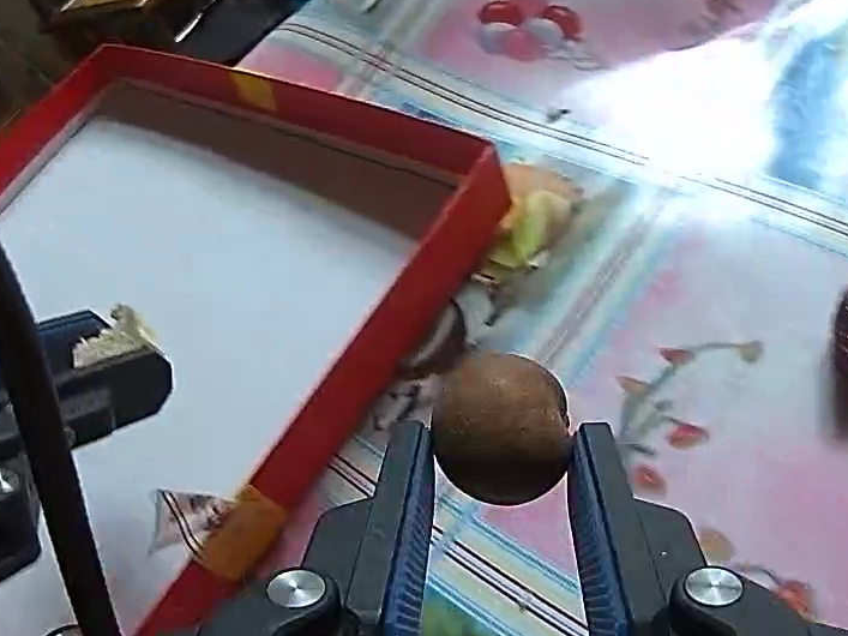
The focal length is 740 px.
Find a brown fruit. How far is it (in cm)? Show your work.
Position in the image: (497, 429)
Opposite edges: (488, 502), (517, 355)
Size in the image = sqrt((517 - 488)^2 + (502 - 355)^2) = 150 px
Actual size: about 2.5 cm
Depth = focal length * actual size / size in the image = 740 * 2.5 / 150 = 12.3 cm
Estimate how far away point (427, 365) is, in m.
0.225
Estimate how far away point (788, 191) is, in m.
0.233
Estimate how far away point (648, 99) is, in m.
0.281
